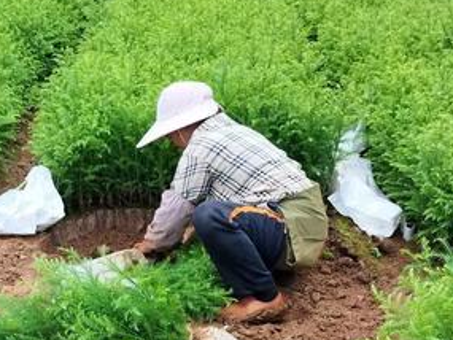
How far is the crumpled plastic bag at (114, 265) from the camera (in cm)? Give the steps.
Opposite edges: (78, 273), (143, 255)
True span ≈ 33.2 cm
Apparent span = √((143 − 78)² + (273 − 255)²) = 67 px
Focal length ≈ 760 px
Distance = focal length × true span ÷ apparent span = 760 × 33.2 ÷ 67 = 376.6 cm
